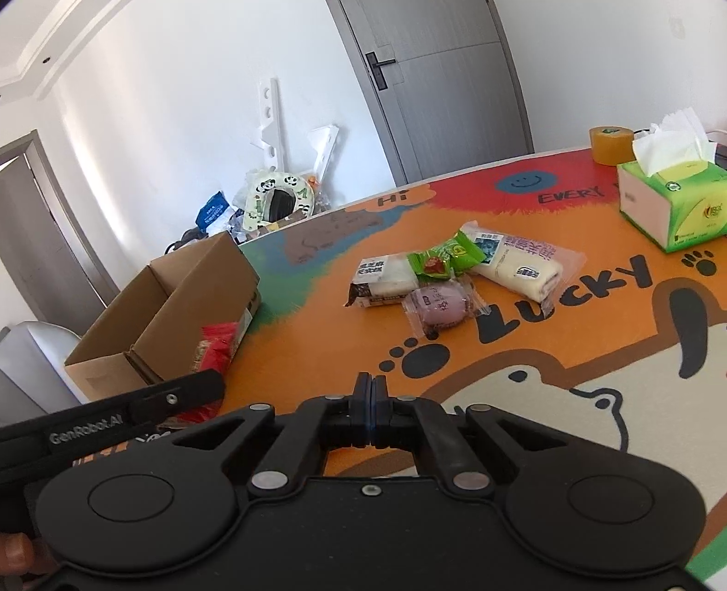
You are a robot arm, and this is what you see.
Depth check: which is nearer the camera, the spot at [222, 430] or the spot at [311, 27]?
The spot at [222, 430].
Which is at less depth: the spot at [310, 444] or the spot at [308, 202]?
The spot at [310, 444].
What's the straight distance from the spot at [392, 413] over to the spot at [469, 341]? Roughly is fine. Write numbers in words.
Sixteen centimetres.
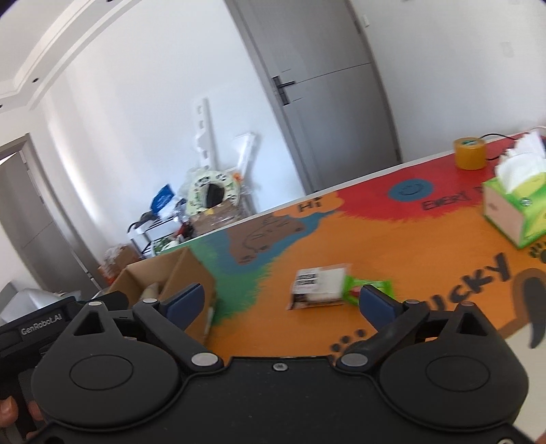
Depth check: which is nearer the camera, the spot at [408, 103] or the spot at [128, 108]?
The spot at [408, 103].
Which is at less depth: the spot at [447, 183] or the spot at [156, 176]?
The spot at [447, 183].
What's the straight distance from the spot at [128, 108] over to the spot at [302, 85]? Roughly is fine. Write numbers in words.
One hundred forty-two centimetres.
